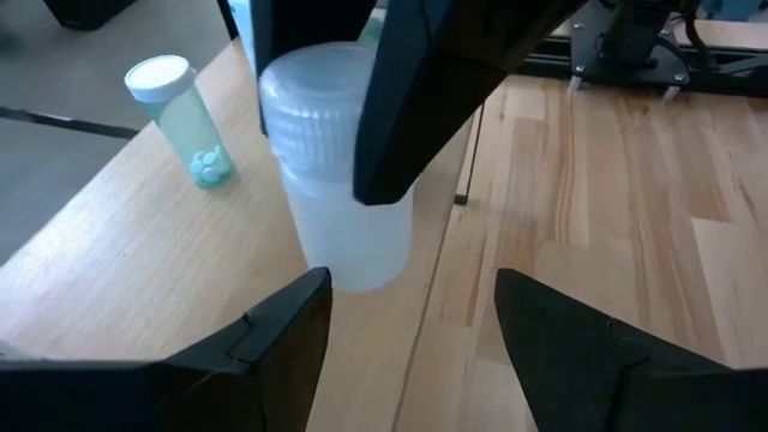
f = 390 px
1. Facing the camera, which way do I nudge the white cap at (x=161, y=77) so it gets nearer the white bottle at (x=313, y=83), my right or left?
left
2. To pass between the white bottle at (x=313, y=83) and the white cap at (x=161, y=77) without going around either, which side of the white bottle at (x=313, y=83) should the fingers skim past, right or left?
left
